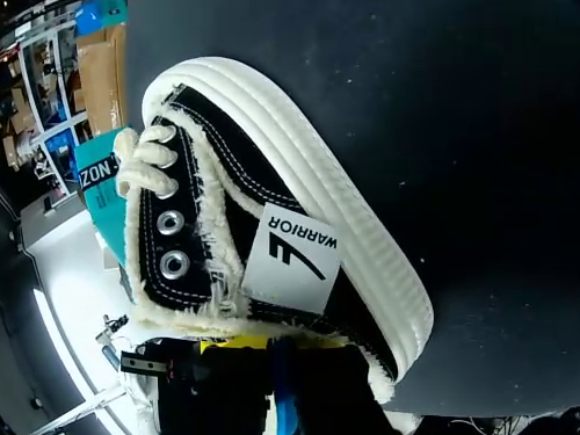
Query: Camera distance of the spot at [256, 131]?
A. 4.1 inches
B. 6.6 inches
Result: A
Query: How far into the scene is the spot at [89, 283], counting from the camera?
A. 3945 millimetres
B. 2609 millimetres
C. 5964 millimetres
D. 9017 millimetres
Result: B
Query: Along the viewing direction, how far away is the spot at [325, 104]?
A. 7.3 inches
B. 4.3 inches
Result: B
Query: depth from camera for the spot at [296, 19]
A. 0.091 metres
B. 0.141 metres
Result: A
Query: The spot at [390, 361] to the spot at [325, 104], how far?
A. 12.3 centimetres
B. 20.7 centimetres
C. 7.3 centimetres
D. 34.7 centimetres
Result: A
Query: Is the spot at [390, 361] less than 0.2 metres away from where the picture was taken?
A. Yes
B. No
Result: A
